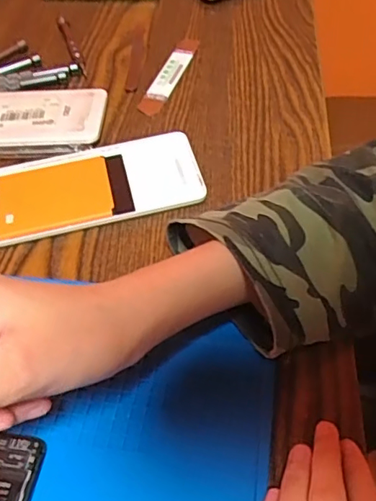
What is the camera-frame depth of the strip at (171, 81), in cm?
48.8
